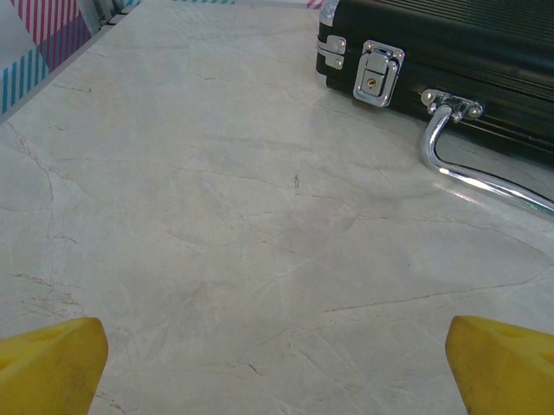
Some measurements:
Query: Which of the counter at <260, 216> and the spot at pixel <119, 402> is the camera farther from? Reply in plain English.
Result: Between the counter at <260, 216> and the spot at pixel <119, 402>, the object deeper in the scene is the counter at <260, 216>.
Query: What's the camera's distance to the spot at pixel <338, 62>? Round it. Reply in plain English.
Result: The camera is separated from the spot at pixel <338, 62> by 23 centimeters.
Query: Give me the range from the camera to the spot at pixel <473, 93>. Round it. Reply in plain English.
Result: The spot at pixel <473, 93> appears at a camera distance of 19 centimeters.
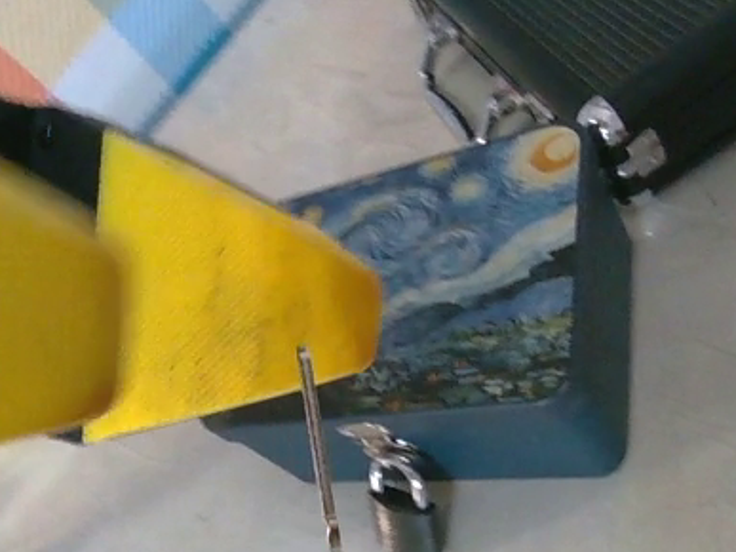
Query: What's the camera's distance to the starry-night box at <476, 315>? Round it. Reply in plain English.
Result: The camera is separated from the starry-night box at <476, 315> by 28 centimeters.
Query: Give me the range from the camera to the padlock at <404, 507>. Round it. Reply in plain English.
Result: The padlock at <404, 507> appears at a camera distance of 30 centimeters.
